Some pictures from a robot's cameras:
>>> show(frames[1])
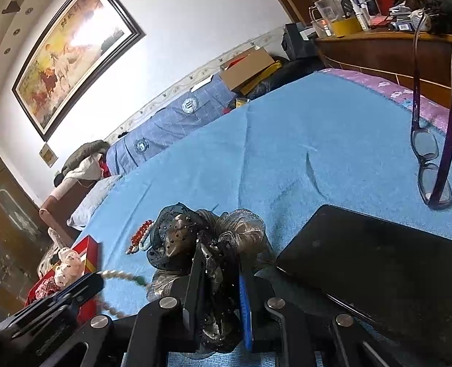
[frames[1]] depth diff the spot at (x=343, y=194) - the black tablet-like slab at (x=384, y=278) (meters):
0.091
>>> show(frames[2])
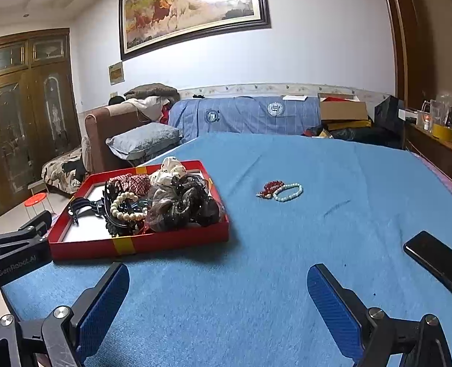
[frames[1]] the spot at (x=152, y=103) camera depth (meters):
1.956
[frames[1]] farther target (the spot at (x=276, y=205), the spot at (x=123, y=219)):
spot at (x=123, y=219)
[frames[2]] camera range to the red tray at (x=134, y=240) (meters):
0.256
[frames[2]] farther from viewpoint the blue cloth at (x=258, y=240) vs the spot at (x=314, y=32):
spot at (x=314, y=32)
